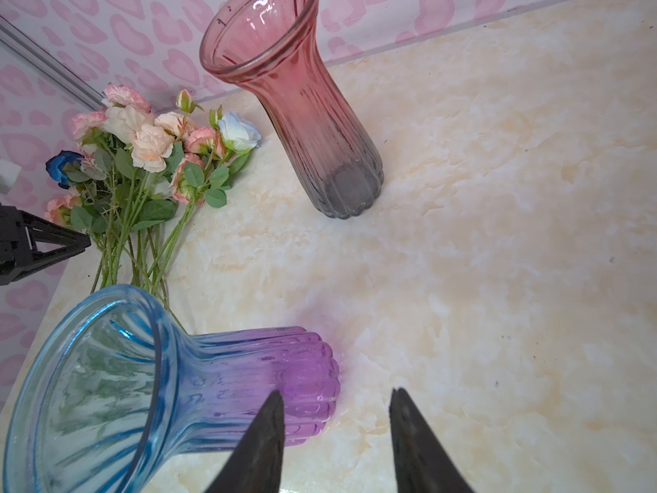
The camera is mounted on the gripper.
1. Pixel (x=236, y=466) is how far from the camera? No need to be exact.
~6 centimeters
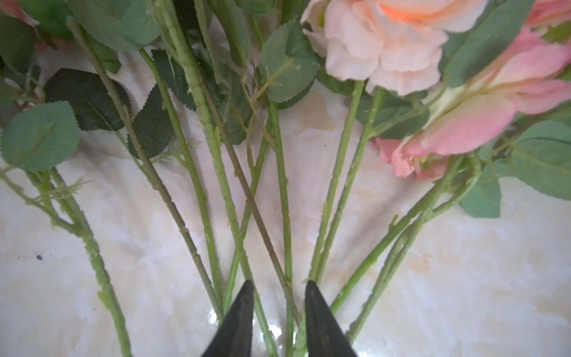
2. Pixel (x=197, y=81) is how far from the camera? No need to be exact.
~10 centimeters
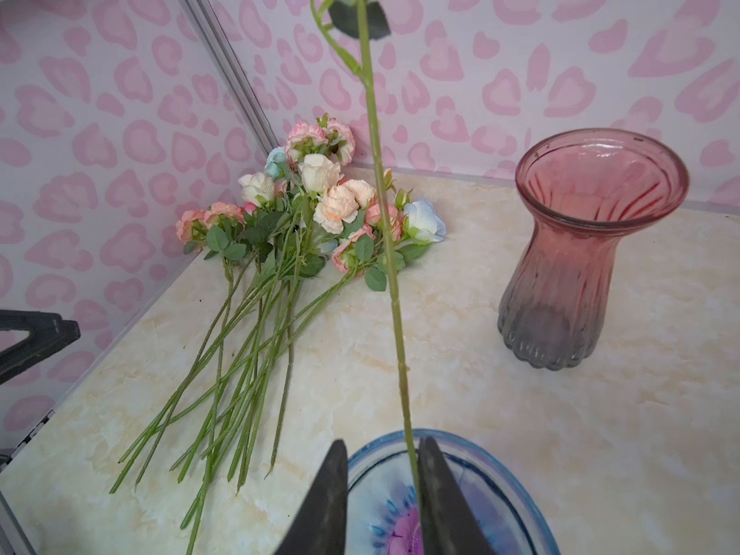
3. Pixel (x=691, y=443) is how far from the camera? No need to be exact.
~28 centimeters
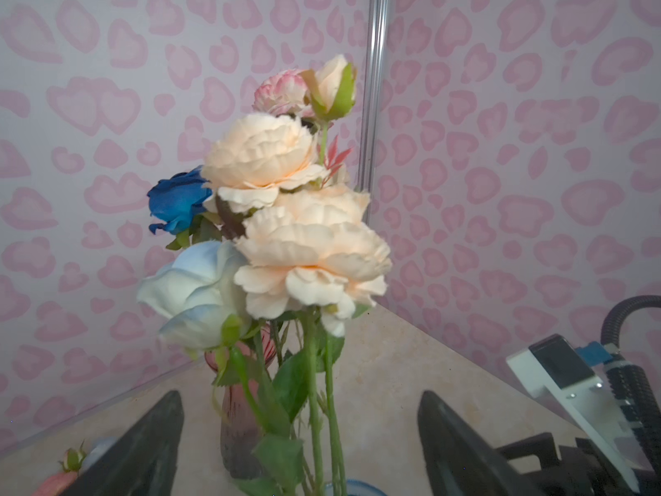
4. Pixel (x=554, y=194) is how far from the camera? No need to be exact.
~55 centimeters
